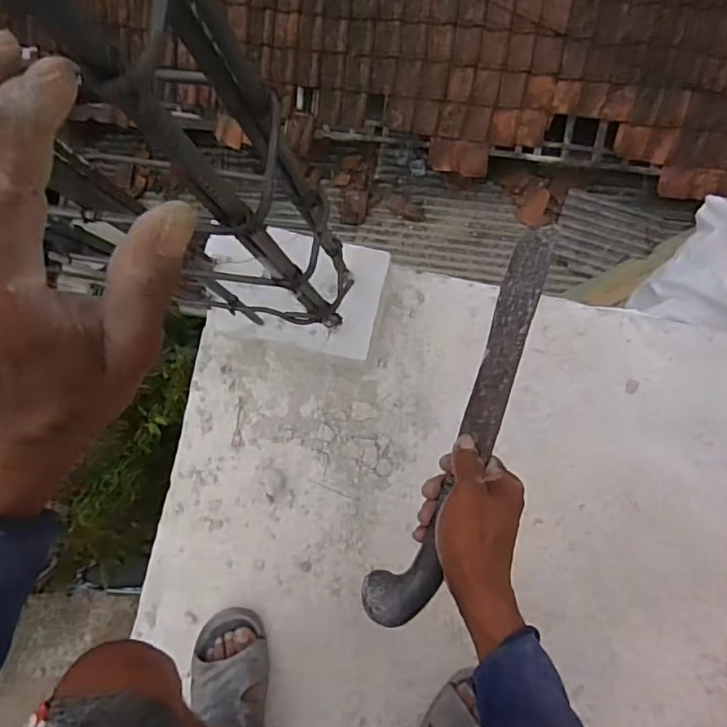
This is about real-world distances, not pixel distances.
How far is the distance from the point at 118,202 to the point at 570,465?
0.67 m

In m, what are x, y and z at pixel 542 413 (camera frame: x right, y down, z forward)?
(0.256, 0.072, 0.819)

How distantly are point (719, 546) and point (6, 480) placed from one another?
0.88 metres

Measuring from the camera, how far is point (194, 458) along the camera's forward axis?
0.87 metres

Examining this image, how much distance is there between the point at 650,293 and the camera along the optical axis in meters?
1.07

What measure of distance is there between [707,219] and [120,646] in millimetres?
1139

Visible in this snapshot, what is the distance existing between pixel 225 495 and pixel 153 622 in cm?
21.2

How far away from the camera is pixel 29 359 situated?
19.3 cm

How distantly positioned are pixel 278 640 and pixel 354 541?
18.2 cm

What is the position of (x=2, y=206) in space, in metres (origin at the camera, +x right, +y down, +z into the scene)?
(-0.107, -0.046, 0.170)

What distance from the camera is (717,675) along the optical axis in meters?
0.77

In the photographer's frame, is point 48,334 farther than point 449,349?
No

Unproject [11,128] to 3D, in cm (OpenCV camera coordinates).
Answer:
(-10.3, -6.9, 16.7)

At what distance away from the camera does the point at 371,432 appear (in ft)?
2.77

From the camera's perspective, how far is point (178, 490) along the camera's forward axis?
875 mm

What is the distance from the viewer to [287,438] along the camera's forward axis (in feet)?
2.83

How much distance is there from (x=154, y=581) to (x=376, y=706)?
37.2 centimetres

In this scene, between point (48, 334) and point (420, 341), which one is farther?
point (420, 341)

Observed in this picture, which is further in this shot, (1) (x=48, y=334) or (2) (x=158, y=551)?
(2) (x=158, y=551)

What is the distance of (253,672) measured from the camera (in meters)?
0.79

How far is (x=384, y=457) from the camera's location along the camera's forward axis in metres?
0.84
